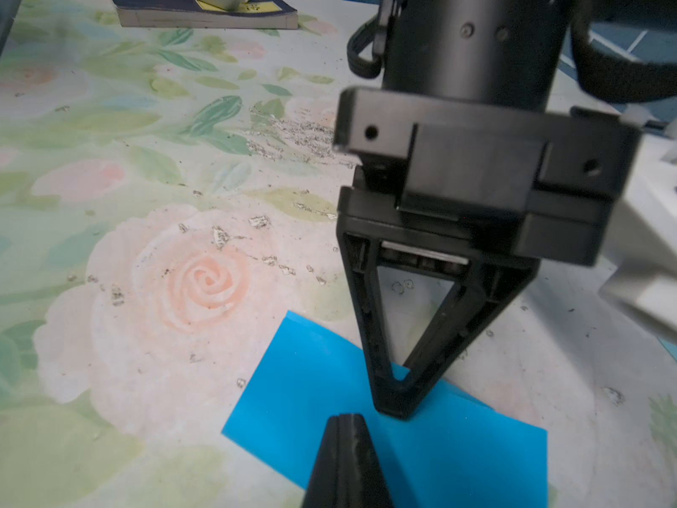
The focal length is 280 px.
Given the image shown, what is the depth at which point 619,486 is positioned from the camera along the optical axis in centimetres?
13.2

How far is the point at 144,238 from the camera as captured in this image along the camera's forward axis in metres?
0.154

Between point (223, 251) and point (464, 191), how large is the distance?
0.433 ft

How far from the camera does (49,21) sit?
254 millimetres

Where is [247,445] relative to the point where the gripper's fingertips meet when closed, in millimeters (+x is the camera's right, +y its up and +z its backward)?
(-37, -18, -18)

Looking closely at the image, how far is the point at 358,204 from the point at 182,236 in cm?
11.3

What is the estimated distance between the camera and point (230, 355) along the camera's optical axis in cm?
13.0

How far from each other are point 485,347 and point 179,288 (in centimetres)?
16.7

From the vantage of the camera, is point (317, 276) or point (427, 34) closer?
point (427, 34)

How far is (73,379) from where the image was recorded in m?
0.113

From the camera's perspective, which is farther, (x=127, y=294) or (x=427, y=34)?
(x=127, y=294)

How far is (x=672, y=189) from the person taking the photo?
9.4 cm

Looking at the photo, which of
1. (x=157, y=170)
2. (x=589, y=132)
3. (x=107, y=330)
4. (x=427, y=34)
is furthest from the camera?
(x=157, y=170)

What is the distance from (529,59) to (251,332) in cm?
14.3

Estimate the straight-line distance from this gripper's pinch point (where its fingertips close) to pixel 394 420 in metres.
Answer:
0.044

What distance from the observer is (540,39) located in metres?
0.085

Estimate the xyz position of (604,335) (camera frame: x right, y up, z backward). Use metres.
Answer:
(0.172, -0.049, -0.182)

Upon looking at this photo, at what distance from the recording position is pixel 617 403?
0.157 meters

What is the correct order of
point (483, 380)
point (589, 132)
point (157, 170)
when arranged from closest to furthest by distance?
point (589, 132), point (483, 380), point (157, 170)

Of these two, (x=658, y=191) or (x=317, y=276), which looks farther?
(x=317, y=276)

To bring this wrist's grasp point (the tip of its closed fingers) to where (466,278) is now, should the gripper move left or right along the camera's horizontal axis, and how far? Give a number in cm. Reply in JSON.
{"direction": "right", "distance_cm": 4.5}

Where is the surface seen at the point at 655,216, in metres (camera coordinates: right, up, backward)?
(0.098, 0.011, -0.088)

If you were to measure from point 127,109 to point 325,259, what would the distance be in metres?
0.182

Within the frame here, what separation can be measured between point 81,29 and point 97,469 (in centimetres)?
33.1

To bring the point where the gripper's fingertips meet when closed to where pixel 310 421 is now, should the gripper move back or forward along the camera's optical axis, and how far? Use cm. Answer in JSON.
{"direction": "forward", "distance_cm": 2.7}

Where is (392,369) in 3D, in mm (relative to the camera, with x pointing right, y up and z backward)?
(23, -46, -121)

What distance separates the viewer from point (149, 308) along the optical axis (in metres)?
0.134
